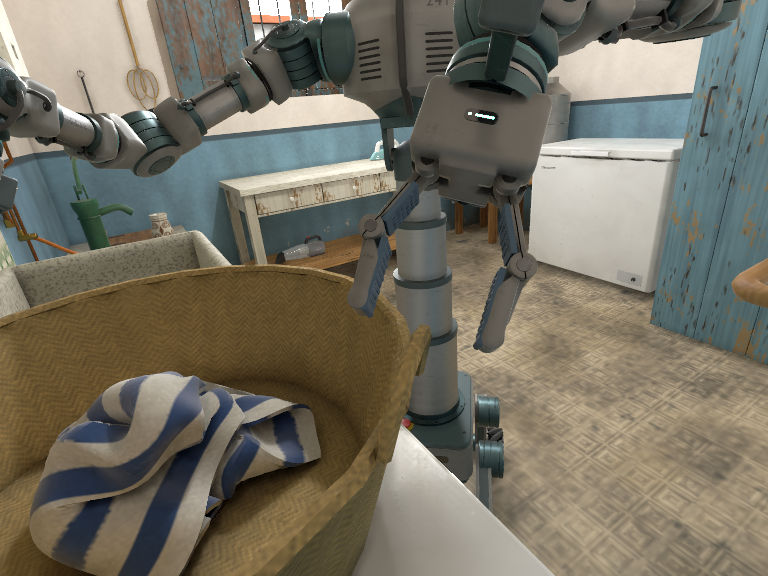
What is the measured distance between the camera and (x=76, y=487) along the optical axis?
0.969ft

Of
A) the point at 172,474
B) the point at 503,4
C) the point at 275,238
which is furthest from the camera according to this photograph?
the point at 275,238

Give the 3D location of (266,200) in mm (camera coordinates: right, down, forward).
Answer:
(-722, -538, 2554)

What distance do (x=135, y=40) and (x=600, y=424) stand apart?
3148 millimetres

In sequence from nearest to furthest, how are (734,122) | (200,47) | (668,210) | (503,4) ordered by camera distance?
(503,4) → (734,122) → (668,210) → (200,47)

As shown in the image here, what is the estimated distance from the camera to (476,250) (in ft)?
11.604

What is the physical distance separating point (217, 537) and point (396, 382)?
9.38 inches

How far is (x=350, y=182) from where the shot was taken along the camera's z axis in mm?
2814

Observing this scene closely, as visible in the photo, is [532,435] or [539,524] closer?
[539,524]

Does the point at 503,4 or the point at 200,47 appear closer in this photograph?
the point at 503,4

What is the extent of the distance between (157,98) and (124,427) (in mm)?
2872

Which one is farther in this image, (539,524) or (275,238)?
(275,238)

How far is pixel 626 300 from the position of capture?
2.475 meters

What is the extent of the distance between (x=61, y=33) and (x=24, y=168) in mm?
853

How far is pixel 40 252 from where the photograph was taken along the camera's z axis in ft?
5.978

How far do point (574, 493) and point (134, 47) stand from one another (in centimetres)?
313.2

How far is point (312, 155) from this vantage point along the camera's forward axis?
3212 mm

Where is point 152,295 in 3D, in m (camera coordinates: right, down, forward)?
(-0.280, 0.009, 0.502)

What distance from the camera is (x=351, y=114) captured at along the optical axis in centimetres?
328.0

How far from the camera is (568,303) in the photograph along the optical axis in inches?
98.50

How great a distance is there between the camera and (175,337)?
51.3 cm

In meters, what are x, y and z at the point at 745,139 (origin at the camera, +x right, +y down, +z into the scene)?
(1.441, -0.592, 1.657)

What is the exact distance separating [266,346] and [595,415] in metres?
1.527
